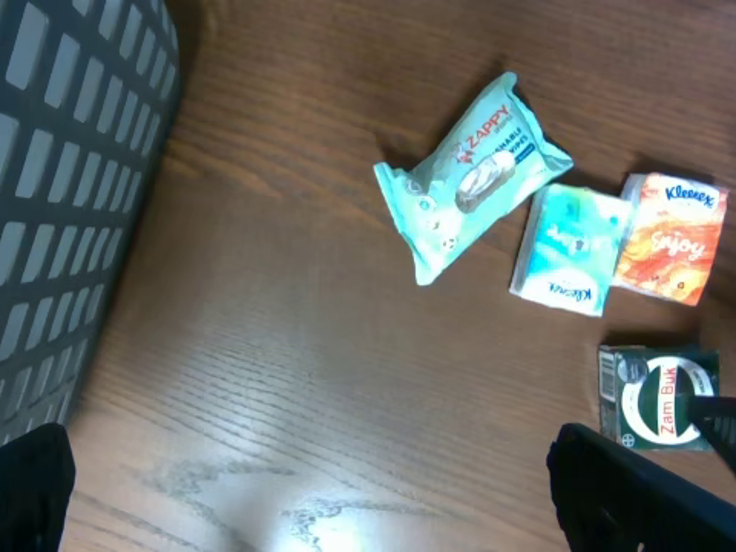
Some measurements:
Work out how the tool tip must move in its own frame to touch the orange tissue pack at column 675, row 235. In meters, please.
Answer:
right: 0.224 m, down: 0.037 m, forward: 0.209 m
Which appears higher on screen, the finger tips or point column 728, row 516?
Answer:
the finger tips
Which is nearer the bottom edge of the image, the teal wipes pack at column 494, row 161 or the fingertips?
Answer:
the fingertips
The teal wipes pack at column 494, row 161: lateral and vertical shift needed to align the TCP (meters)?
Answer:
right: 0.113 m, up: 0.003 m
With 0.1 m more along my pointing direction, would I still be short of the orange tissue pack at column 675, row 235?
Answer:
yep
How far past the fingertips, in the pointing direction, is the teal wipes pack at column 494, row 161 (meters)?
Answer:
roughly 0.226 m
